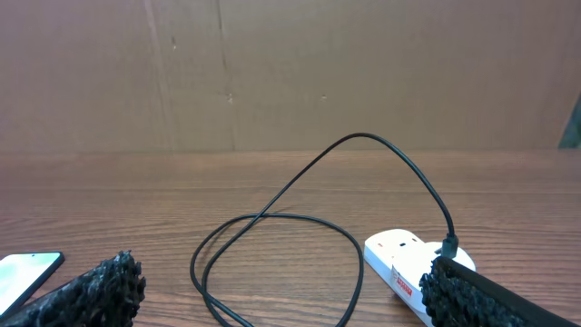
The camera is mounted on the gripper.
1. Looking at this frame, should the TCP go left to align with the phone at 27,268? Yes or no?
yes
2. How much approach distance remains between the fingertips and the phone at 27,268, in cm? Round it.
Estimated 19 centimeters.
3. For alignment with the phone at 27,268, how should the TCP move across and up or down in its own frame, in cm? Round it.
Move 31 centimeters left and 18 centimeters down.
